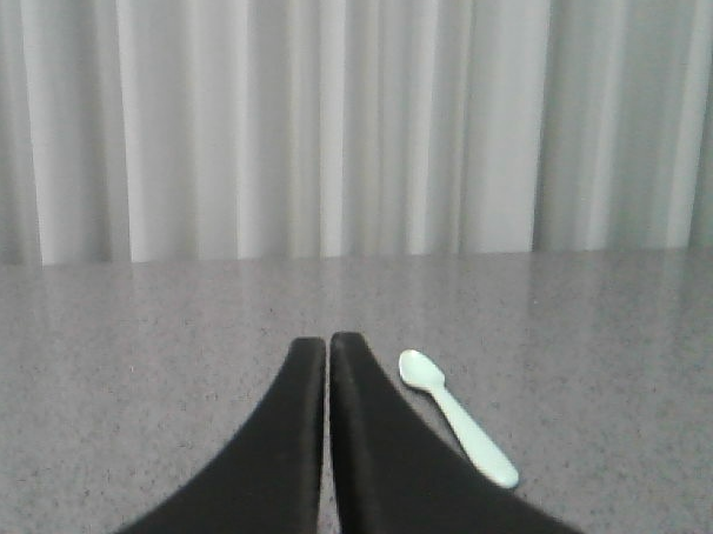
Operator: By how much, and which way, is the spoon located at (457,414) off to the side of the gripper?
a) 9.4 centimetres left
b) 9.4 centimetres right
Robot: b
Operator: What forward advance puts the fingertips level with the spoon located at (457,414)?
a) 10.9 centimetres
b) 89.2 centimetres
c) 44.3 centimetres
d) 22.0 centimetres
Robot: d
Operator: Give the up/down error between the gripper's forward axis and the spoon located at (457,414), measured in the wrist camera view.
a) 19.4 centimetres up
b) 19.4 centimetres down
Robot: b
